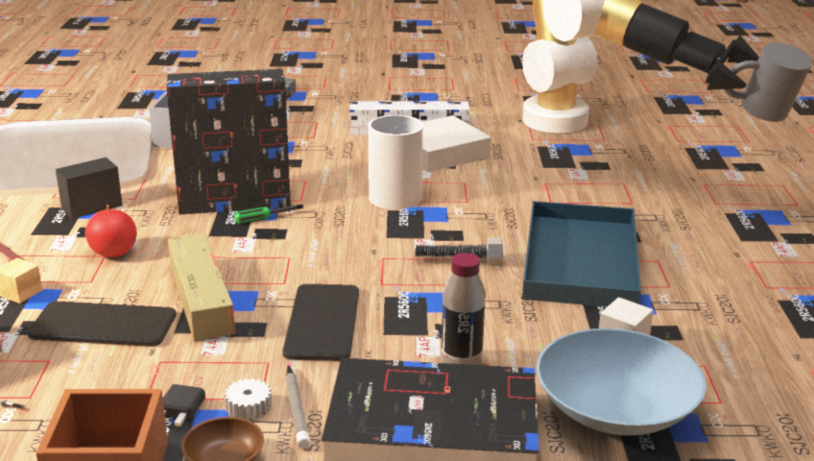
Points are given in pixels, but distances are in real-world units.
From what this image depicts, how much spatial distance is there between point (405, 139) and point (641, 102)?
0.633 meters

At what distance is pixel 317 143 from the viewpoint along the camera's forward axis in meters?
1.730

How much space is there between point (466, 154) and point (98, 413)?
31.79 inches

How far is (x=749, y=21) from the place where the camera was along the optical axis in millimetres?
2400

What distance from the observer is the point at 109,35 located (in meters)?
2.255

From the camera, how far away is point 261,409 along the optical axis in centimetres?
108.1

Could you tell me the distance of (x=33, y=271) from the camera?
4.196 ft

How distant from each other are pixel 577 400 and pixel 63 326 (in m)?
0.588

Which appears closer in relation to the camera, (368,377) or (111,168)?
(368,377)

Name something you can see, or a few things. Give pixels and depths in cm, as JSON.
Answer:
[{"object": "marker", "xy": [297, 409], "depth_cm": 107.2}, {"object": "phone", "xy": [322, 323], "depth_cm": 122.6}]

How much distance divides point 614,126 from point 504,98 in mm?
223

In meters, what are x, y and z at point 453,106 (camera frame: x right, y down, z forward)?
(0.078, -0.208, 1.761)

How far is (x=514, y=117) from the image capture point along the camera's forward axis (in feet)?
6.053

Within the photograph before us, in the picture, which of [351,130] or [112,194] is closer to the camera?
[112,194]

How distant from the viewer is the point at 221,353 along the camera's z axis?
1.182 meters

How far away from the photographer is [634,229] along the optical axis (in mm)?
1410

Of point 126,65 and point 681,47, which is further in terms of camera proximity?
point 126,65

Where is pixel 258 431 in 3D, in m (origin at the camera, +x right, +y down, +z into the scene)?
(-0.144, 0.196, 1.026)
